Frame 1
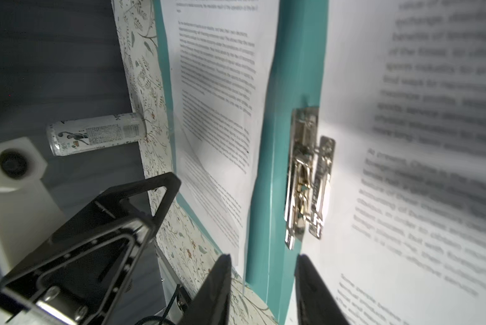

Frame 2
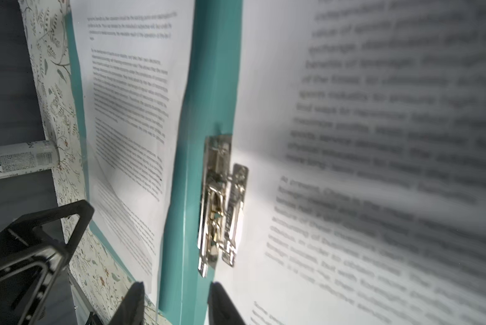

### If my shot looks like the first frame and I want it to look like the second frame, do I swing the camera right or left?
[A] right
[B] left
[A]

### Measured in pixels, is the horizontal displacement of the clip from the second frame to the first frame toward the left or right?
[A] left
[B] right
[B]

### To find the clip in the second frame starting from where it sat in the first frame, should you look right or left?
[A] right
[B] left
[B]

